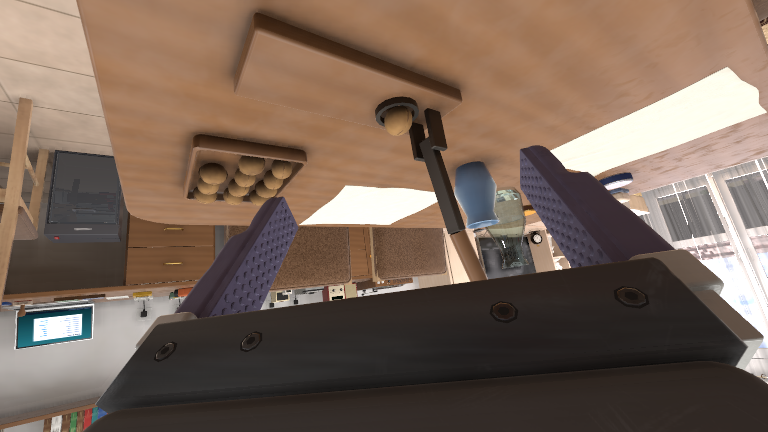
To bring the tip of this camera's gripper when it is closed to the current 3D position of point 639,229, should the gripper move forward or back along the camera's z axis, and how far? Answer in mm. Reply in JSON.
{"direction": "back", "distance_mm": 70}

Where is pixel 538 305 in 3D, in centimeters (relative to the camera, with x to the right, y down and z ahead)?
(2.7, 1.6, 5.6)

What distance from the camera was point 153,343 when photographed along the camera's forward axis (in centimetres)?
7.2

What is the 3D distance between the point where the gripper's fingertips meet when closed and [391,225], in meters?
0.919

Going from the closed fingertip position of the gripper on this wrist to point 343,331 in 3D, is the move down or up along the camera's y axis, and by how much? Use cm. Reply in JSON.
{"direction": "down", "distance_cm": 3.4}

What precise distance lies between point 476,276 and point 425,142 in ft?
0.559

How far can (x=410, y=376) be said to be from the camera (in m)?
0.051

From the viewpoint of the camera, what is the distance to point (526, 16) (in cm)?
29.4

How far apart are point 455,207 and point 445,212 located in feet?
0.045

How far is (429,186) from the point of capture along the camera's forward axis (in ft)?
2.394

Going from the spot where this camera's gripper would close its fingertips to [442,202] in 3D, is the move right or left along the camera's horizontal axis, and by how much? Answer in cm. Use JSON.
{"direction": "right", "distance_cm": 6.3}

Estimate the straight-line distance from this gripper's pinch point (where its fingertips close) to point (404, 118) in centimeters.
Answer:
22.7

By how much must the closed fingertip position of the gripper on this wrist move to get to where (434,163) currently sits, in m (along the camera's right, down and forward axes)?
(0.054, -0.051, 0.228)

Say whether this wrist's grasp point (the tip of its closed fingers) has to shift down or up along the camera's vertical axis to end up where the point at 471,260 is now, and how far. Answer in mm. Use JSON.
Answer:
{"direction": "down", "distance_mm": 63}

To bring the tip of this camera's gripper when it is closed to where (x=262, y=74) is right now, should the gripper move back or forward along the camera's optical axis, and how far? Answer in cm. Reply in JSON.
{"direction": "forward", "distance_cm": 13.9}

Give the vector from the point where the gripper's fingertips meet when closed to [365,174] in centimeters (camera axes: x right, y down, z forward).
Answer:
(-4.2, -6.8, 45.5)

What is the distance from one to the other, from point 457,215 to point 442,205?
0.073ft

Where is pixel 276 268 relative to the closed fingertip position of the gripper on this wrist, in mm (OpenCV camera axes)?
(-53, 34, -16)

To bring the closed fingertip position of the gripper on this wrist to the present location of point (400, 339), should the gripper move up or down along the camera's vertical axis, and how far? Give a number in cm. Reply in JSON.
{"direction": "down", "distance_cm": 3.4}

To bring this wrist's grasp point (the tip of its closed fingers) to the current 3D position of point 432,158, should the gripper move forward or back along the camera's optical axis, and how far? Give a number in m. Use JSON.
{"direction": "forward", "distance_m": 0.230}
